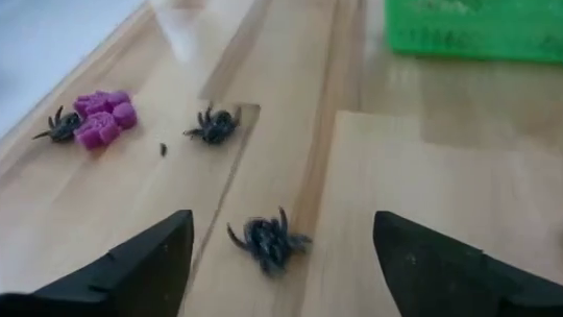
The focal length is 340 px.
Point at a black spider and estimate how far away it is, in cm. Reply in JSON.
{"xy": [269, 241], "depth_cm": 13.7}
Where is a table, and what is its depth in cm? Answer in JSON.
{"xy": [418, 186], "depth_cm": 14.9}
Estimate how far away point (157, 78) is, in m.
0.231
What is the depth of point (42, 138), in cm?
20.3
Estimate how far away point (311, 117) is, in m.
0.187
